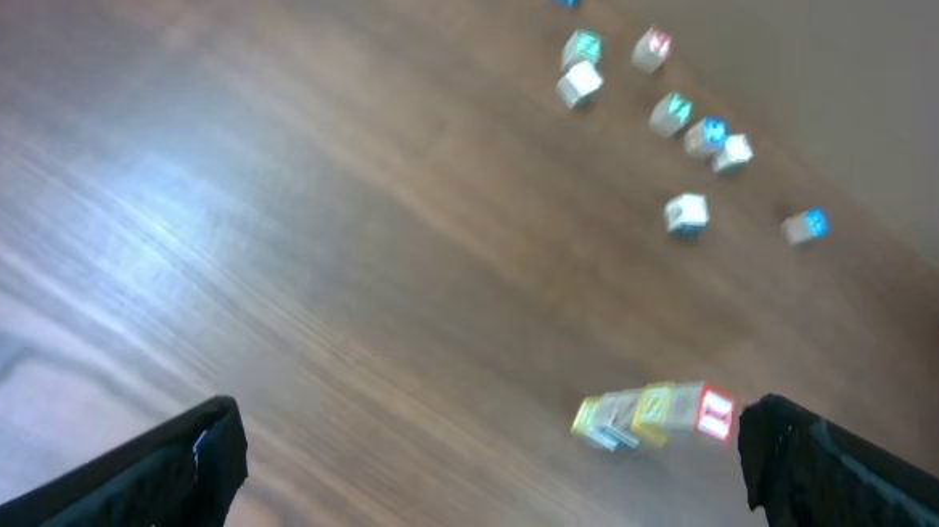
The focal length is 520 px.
Depth-wise, along the approach, the tower at pixel 653,416 lies in front of the fingers by 20.0 cm.
To bring the tool in line with the tower at pixel 653,416, nudge it right.
